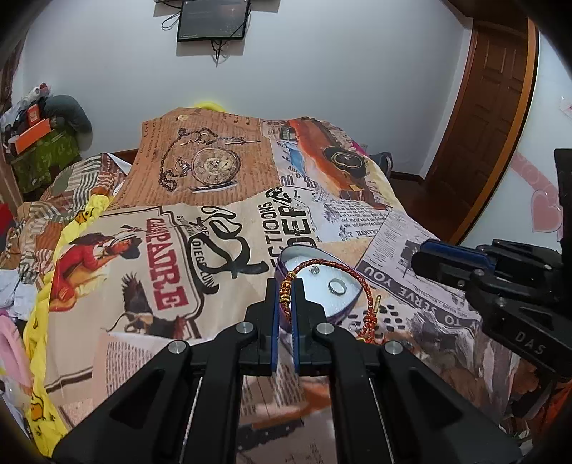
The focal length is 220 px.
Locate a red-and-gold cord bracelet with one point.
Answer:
(353,276)

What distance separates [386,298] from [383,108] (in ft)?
5.596

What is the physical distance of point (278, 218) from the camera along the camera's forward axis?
0.321 meters

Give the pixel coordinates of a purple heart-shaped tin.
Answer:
[344,309]

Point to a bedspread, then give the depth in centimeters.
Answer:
[222,228], 32.7 centimeters

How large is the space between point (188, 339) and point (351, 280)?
18.8 cm

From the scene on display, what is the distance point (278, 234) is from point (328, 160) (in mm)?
475

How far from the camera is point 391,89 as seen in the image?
1.304m

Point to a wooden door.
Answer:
(489, 118)

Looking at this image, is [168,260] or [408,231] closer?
[168,260]

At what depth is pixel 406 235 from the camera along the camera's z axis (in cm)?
35.5

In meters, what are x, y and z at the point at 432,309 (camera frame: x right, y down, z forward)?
(0.195, 0.106, 0.233)

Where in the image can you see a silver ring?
(337, 287)

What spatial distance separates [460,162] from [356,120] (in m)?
1.055

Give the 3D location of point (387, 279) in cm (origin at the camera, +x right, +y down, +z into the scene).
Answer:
(13.6, 6.7, 27.2)

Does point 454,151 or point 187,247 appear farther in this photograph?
point 454,151

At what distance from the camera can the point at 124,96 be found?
36.22 inches

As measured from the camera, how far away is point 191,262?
25.8cm

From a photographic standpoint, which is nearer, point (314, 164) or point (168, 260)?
point (168, 260)

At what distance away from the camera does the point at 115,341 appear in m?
0.145

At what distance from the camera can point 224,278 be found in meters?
0.237

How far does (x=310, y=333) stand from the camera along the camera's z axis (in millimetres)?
79
